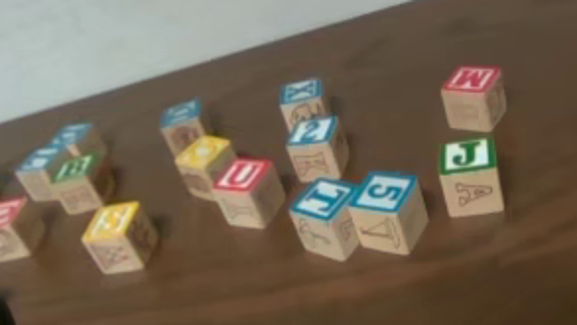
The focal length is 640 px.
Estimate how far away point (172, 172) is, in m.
0.48
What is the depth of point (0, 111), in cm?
65.3
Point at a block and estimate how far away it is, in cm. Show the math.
Position in the image: (475, 101)
Opposite edges: (444, 99), (505, 99)
Size in pixels = 505 − 444 = 61 px
Actual size ≈ 3.9 cm
Depth = focal length × actual size ÷ size in pixels = 640 × 3.9 ÷ 61 = 40.9 cm
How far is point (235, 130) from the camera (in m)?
0.50
